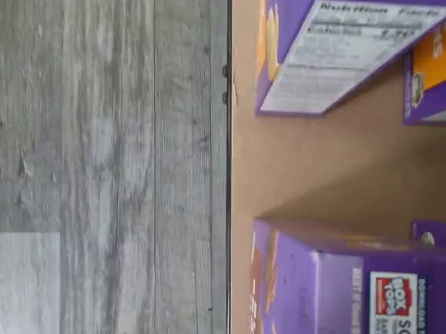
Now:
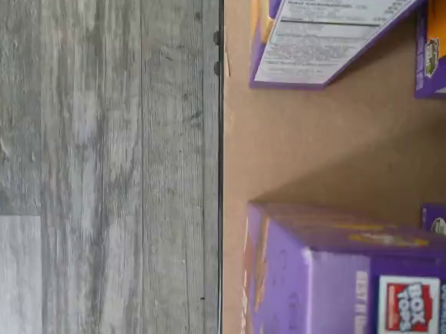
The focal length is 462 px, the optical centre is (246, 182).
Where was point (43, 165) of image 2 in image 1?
[63, 185]
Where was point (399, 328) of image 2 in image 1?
[386, 313]
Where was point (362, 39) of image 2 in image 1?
[355, 79]
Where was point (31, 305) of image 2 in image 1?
[50, 316]
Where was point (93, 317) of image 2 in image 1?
[108, 327]
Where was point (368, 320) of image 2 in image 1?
[362, 306]
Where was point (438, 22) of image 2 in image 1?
[422, 58]
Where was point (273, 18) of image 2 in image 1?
[281, 63]
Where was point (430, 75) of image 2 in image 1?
[417, 104]
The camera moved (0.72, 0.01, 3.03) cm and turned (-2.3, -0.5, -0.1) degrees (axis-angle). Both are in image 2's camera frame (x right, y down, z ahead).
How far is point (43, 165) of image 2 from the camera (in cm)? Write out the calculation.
In image 1: (63, 185)
Lens distortion: small
With the camera's turn undone = (63, 185) rotated by (2.3, 0.5, 0.1) degrees = (68, 166)
Parallax in x = 68 - 43 = 25 px
Pixels from centre = 68 - 246 = -178 px
Depth = (focal length * move right - pixels from centre * move ahead) / parallax = (462 * 0.72 - (-178) * 3.03) / 25 = (332.64 - (-539.34)) / 25 = 871.98 / 25 = 34.9 cm
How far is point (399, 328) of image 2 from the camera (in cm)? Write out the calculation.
In image 1: (386, 313)
Lens distortion: small
With the camera's turn undone = (386, 313) rotated by (2.3, 0.5, 0.1) degrees = (389, 294)
Parallax in y = 294 - 328 = -34 px
Pixels from centre = 294 - 182 = 112 px
Depth = (focal length * move down - pixels from centre * move ahead) / parallax = (462 * 0.01 - 112 * 3.03) / (-34) = (4.62 - 339.36) / (-34) = -334.74 / (-34) = 9.8 cm
